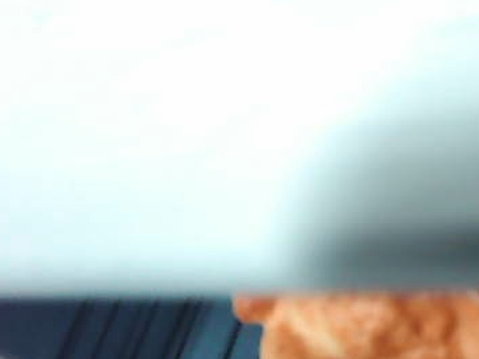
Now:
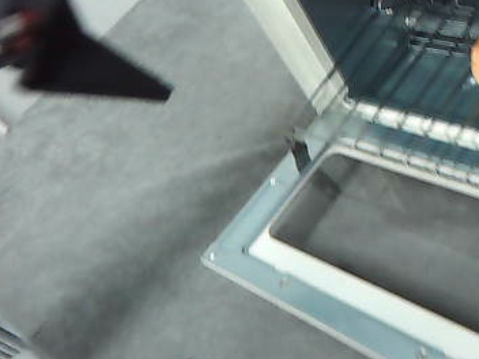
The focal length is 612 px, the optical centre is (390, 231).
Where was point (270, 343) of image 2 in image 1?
out of view
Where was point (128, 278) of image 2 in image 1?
out of view
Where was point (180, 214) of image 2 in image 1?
out of view
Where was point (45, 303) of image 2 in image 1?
out of view
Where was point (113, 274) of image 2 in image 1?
out of view
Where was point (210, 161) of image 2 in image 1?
out of view
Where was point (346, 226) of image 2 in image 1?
out of view
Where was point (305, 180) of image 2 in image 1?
out of view
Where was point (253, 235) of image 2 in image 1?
out of view
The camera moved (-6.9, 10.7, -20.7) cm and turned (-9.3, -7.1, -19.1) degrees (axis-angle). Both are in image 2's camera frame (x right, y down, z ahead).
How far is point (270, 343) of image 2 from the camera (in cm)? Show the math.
Same point in image 1: out of view, so can't triangulate
Depth ~ 45.6 cm
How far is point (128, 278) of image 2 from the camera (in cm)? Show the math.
Same point in image 1: out of view, so can't triangulate
Depth ~ 54.4 cm
